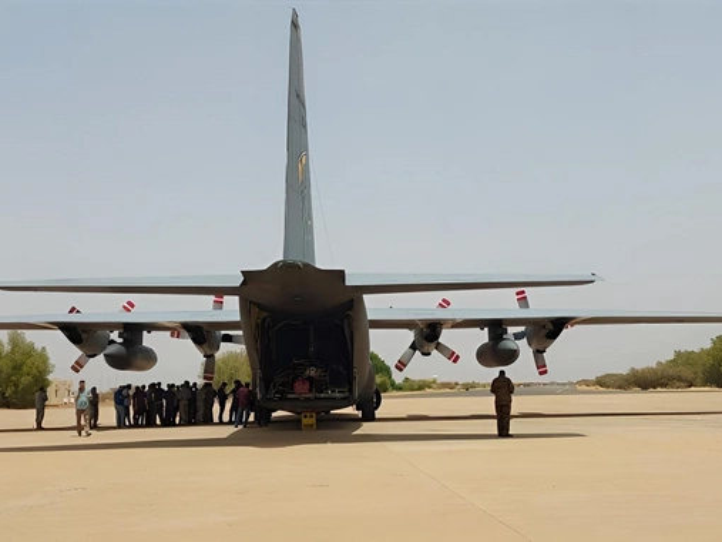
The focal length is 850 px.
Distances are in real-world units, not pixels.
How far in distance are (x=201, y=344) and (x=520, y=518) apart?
675 inches

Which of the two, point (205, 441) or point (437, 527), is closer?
point (437, 527)

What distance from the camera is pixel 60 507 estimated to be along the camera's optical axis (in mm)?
7906

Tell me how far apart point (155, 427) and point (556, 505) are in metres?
16.7

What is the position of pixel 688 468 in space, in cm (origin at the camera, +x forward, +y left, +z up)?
(991, -382, -230)

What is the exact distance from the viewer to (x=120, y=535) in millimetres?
6297

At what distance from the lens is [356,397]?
17.0 m

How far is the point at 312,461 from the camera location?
1178 centimetres

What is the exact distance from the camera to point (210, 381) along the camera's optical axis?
2348 cm

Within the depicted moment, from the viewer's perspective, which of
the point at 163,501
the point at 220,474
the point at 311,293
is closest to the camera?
the point at 163,501

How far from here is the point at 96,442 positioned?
1645 cm

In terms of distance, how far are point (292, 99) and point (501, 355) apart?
10264 mm

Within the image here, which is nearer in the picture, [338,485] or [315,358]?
[338,485]

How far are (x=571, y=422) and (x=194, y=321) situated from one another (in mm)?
9234

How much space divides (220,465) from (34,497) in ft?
10.1

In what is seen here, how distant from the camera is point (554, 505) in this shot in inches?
288

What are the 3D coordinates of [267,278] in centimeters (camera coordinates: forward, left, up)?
(1402, 155, -13)

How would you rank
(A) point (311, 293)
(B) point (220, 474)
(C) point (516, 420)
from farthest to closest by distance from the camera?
(C) point (516, 420) > (A) point (311, 293) > (B) point (220, 474)

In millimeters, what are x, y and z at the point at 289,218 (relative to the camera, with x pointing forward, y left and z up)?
(14597, 1225, 893)

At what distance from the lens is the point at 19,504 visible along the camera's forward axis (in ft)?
26.8

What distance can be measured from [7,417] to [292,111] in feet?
74.8

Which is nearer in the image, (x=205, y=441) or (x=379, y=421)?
(x=205, y=441)

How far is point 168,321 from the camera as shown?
66.6ft
